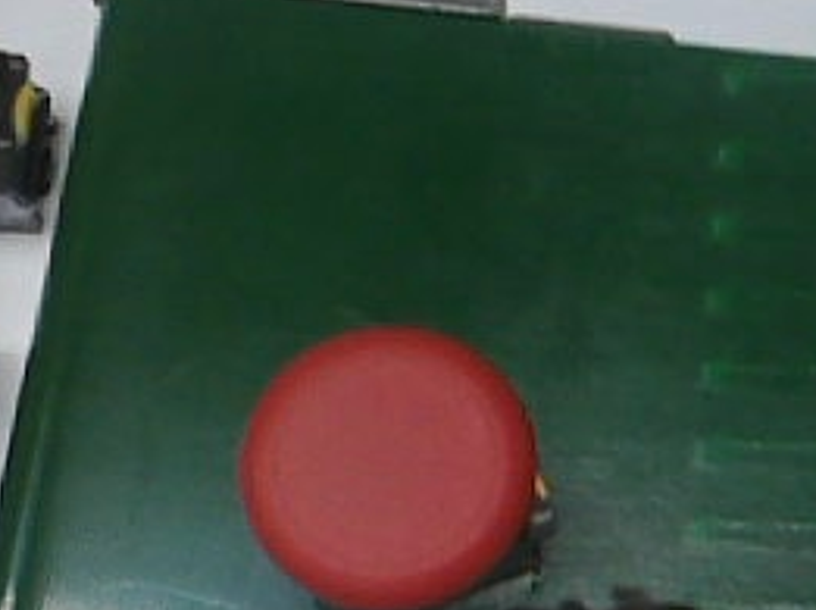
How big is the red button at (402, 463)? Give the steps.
Real size ≈ 4.1 cm
Edges: (261, 534), (522, 404)
Size in the image = √((522 − 261)² + (534 − 404)²) = 292 px
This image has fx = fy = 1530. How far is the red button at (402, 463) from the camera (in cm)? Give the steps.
Depth = focal length × real size / size in the image = 1530 × 4.1 / 292 = 21.5 cm
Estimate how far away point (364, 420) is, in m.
0.219
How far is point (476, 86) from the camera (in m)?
0.294
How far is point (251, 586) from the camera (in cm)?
26.5
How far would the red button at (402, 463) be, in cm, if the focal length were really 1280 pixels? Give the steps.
Depth = focal length × real size / size in the image = 1280 × 4.1 / 292 = 18.0 cm
